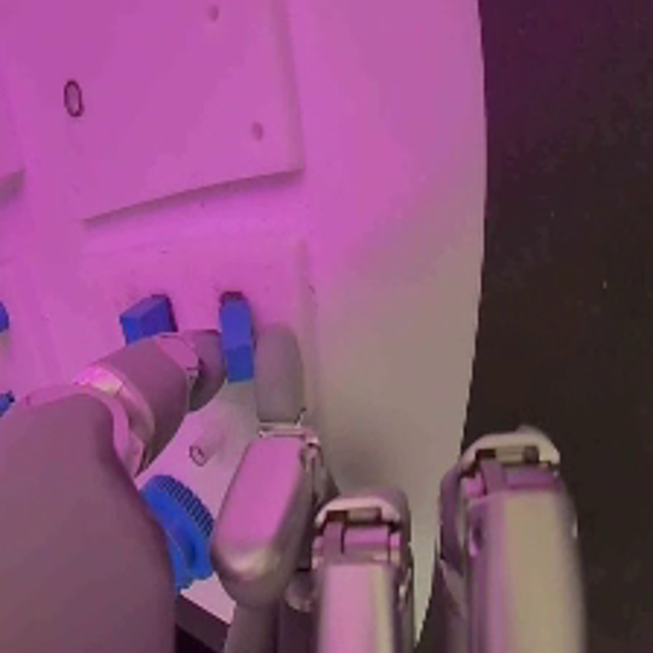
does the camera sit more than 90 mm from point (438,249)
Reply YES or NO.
YES
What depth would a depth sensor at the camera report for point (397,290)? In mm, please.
123
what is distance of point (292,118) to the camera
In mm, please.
114
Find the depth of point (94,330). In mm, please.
184
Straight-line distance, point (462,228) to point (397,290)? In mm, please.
24
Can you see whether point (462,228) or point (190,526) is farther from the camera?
point (190,526)
